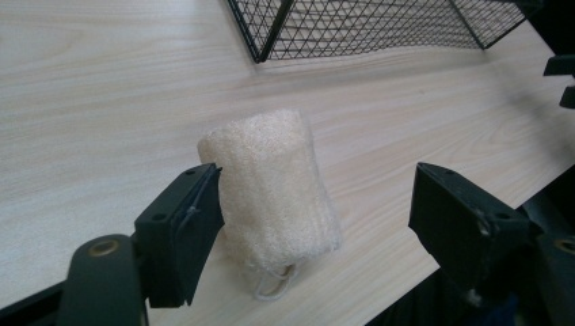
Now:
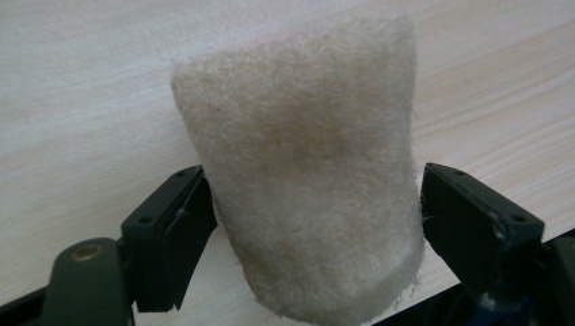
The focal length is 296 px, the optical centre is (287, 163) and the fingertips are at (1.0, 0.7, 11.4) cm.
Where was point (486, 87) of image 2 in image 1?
[362, 172]
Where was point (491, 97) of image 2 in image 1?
[366, 178]
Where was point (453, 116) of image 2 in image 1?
[348, 187]
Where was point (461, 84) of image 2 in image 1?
[348, 170]
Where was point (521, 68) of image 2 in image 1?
[377, 163]
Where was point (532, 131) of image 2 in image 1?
[396, 197]
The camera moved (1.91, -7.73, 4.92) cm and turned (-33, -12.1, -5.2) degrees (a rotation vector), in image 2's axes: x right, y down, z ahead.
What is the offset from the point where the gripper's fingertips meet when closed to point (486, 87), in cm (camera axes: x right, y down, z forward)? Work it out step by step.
Match in image 1: (362, 172)
Lens distortion: small
With the camera's turn undone = (362, 172) rotated by (33, 12.1, 5.2) degrees = (463, -12)
Disparity in y = -12 - 87 = -99 px
Pixels from centre = -12 - 163 = -175 px
Depth = (focal length × move down - pixels from centre × move ahead) / disparity = (296 × (-7.73) - (-175) × 4.92) / (-99) = (-2288.08 - (-861)) / (-99) = -1427.08 / (-99) = 14.4 cm
Right of the camera = (x - centre x) × depth / focal length = (486 - 287) × 14.4 / 296 = 9.7 cm
Down from the camera = (y - centre y) × depth / focal length = (87 - 163) × 14.4 / 296 = -3.7 cm
From the fingertips = (right, down, depth) - fingertips = (9.7, -3.7, 14.4) - (1.0, 0.7, 11.4) = (8.7, -4.4, 3.0) cm
Would closing now pinch that exact spot? no
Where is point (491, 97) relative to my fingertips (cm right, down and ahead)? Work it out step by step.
Match in image 1: (366, 178)
Lens distortion: small
With the camera's turn undone = (366, 178) rotated by (33, 12.1, 5.2) degrees = (465, -3)
Disparity in y = -3 - 97 = -100 px
Pixels from centre = -3 - 163 = -166 px
Depth = (focal length × move down - pixels from centre × move ahead) / disparity = (296 × (-7.73) - (-166) × 4.92) / (-100) = (-2288.08 - (-816.72)) / (-100) = -1471.36 / (-100) = 14.7 cm
Right of the camera ≈ 10.3 cm
Down from the camera ≈ -3.3 cm
From the fingertips = (right, down, depth) - fingertips = (10.3, -3.3, 14.7) - (1.0, 0.7, 11.4) = (9.3, -4.0, 3.3) cm
Would closing now pinch that exact spot? no
